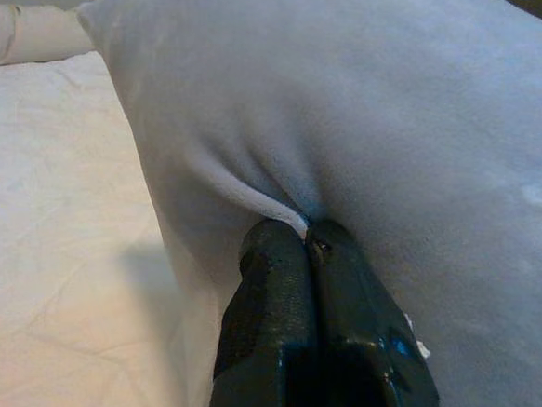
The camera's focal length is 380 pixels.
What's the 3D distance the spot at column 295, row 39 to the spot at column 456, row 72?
4.4 cm
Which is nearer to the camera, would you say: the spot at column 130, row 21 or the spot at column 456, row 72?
the spot at column 456, row 72
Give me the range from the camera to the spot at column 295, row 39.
10.6 cm
